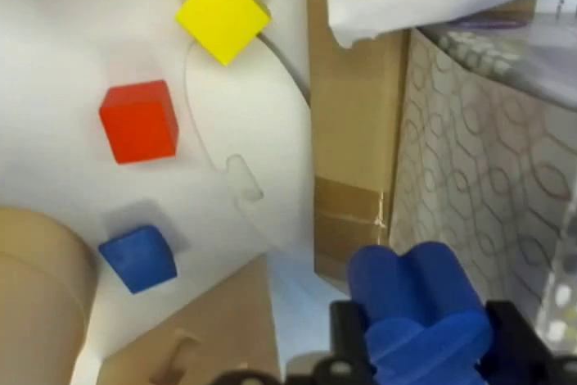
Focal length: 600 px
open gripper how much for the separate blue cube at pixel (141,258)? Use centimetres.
3.3
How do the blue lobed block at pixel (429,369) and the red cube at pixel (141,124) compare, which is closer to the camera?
blue lobed block
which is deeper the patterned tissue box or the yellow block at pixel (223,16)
yellow block
